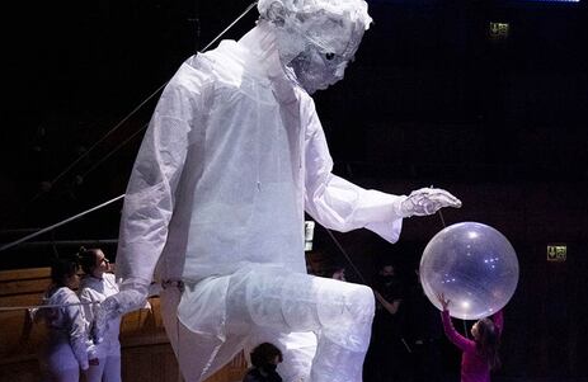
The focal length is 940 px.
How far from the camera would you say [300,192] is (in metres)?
4.73

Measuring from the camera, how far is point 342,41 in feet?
14.2

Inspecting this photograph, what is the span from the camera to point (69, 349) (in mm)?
5119

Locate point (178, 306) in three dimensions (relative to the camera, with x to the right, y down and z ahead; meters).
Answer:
(-0.56, 0.56, 4.54)

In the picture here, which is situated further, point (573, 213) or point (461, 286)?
point (573, 213)

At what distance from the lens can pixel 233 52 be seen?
4679mm

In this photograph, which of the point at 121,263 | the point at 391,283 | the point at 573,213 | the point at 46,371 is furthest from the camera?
the point at 573,213

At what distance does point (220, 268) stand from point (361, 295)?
68cm

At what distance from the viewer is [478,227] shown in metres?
4.82

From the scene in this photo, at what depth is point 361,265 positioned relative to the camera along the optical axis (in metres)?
9.86

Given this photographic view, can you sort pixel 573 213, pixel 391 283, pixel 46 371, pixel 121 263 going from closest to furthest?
1. pixel 121 263
2. pixel 46 371
3. pixel 391 283
4. pixel 573 213

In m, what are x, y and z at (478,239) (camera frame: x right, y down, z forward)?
(0.93, 0.24, 4.72)

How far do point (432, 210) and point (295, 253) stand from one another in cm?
73

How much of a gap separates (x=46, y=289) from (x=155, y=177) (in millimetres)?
1628

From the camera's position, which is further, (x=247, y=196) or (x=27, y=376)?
(x=27, y=376)

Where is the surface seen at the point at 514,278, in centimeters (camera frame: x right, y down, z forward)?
(114, 45, 477)

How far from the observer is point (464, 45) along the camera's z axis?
10613 mm

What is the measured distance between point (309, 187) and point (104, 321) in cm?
141

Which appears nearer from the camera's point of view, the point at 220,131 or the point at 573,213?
the point at 220,131

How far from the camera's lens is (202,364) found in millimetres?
4507

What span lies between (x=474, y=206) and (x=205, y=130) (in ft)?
18.1

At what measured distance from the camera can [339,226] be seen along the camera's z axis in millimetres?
5014

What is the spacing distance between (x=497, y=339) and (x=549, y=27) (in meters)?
6.53
